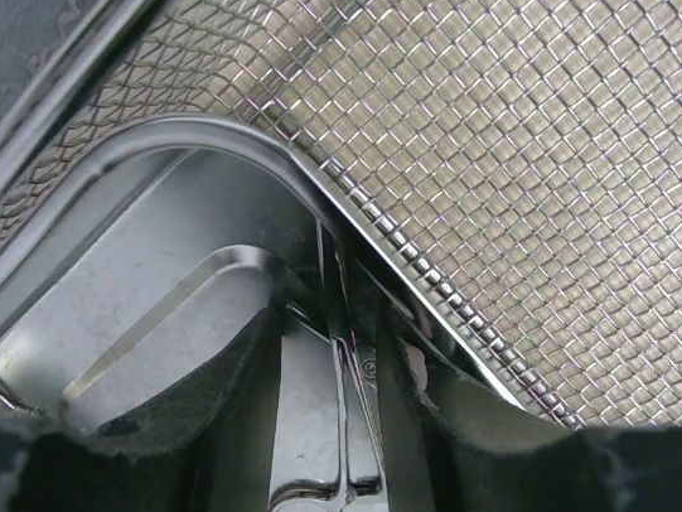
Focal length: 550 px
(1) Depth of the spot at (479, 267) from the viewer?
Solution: about 15.2 cm
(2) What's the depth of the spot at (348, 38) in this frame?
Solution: about 13.3 cm
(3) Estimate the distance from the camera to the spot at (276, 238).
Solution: about 15.0 cm
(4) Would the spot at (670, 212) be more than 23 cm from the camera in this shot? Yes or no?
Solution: no
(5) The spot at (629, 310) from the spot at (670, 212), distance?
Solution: about 3.0 cm
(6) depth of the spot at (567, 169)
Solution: about 14.2 cm
